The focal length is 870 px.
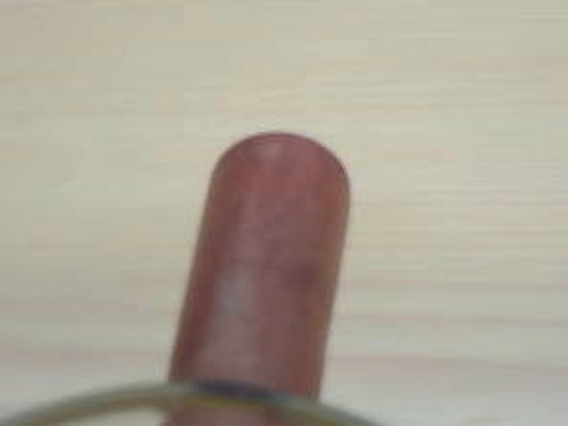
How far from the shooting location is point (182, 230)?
163 millimetres

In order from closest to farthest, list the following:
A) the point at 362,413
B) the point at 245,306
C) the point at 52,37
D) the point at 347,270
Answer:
the point at 245,306
the point at 362,413
the point at 347,270
the point at 52,37

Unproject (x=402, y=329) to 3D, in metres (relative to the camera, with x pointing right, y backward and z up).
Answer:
(0.020, -0.143, -0.019)

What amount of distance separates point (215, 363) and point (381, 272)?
0.07m

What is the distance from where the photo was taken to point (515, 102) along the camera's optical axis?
185 mm

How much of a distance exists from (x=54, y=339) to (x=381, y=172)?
6.9cm

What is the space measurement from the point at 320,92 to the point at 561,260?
68 mm

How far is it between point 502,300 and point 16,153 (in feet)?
0.34

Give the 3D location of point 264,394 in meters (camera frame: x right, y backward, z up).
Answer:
(-0.002, -0.083, -0.017)

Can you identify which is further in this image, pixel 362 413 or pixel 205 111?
pixel 205 111

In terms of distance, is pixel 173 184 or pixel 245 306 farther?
pixel 173 184

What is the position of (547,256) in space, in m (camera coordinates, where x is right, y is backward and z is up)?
(0.047, -0.152, -0.008)

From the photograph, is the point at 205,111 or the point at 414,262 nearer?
the point at 414,262

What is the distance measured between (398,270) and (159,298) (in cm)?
4.2

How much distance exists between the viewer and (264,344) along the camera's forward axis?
87 millimetres

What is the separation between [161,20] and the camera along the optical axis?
21.8 cm

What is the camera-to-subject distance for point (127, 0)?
0.23 meters

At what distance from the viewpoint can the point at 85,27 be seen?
0.22 m

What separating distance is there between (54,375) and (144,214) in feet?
0.12

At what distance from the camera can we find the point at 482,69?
0.639 ft

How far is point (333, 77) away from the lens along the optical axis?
19.6cm

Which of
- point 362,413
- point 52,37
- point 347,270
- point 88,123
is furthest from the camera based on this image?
point 52,37

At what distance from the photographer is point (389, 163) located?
17.4 centimetres
